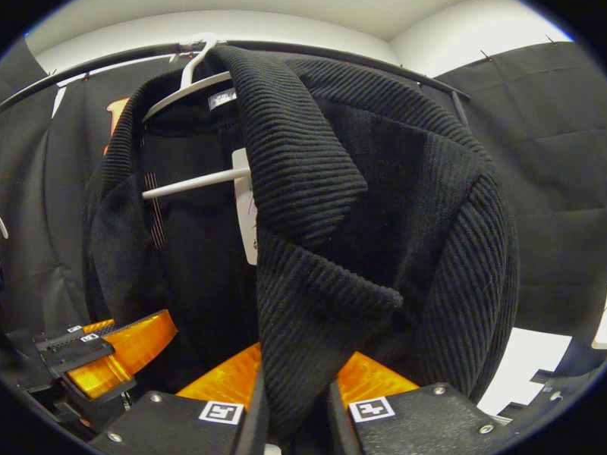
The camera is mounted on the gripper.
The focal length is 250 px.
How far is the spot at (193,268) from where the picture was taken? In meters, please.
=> Approx. 0.193 m
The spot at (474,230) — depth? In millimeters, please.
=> Approx. 91 mm
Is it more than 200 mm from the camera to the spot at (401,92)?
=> No
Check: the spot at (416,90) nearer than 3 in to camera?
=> No
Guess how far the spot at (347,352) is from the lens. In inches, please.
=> Approx. 3.7 in
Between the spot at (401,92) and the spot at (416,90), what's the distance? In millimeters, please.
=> Approx. 11 mm
